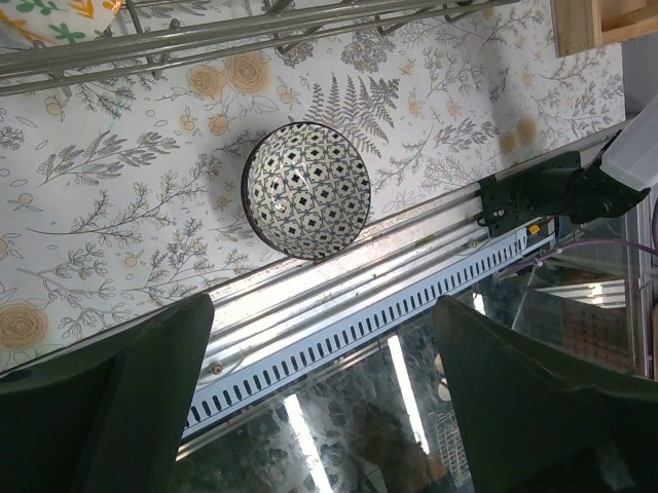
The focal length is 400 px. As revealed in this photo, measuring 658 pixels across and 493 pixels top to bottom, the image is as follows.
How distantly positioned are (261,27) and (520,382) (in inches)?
8.86

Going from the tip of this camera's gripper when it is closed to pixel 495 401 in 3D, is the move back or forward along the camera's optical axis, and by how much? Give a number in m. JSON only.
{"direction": "back", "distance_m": 0.052}

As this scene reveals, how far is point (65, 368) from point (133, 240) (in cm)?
29.3

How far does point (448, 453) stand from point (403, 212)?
13.73 inches

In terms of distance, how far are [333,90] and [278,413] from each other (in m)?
0.346

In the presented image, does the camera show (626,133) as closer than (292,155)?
No

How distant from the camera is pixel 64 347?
334 mm

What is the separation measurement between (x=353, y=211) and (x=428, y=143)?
0.579 feet

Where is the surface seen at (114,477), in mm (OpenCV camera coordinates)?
(-46, 47, 83)

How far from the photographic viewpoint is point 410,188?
18.52 inches

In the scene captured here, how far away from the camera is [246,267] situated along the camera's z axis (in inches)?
15.56

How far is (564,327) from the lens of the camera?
2.151 ft

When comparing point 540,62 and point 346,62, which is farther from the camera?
point 540,62

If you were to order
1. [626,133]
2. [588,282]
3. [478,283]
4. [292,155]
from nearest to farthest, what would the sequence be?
[292,155], [626,133], [478,283], [588,282]

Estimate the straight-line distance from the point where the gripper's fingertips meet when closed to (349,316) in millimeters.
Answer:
313

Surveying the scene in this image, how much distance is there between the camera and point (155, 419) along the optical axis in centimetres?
10.3

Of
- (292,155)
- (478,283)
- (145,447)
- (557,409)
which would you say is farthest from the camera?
(478,283)

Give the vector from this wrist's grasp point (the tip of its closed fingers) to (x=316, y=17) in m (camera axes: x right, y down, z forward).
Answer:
(-0.005, -0.159, 0.089)

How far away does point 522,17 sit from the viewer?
1.687ft

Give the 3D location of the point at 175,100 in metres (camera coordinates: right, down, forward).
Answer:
(-0.136, -0.132, 0.346)

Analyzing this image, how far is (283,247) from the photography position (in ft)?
1.063

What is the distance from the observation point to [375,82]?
431 millimetres

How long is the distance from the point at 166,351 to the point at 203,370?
30.5cm

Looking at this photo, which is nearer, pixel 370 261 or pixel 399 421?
pixel 370 261

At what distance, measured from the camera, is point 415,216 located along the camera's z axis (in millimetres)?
479

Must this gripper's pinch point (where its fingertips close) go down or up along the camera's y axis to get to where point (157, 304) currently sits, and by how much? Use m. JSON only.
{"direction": "down", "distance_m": 0.029}

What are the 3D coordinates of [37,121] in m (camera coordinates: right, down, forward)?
(-0.227, -0.101, 0.305)
